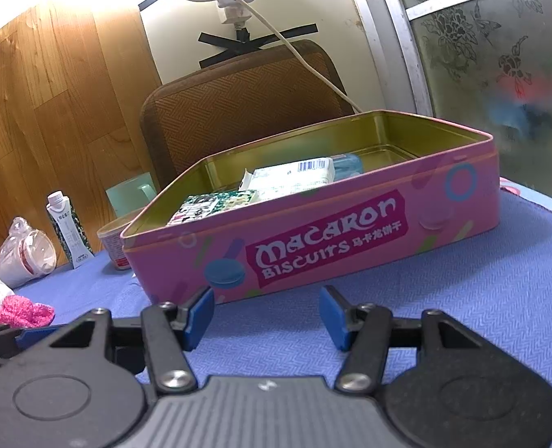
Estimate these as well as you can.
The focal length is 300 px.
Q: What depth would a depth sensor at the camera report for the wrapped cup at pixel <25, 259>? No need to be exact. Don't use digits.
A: Forty-one centimetres.
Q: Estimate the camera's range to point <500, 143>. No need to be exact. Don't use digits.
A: Thirty-seven centimetres.
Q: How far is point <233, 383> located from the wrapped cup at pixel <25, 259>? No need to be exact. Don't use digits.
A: Fifty-seven centimetres.
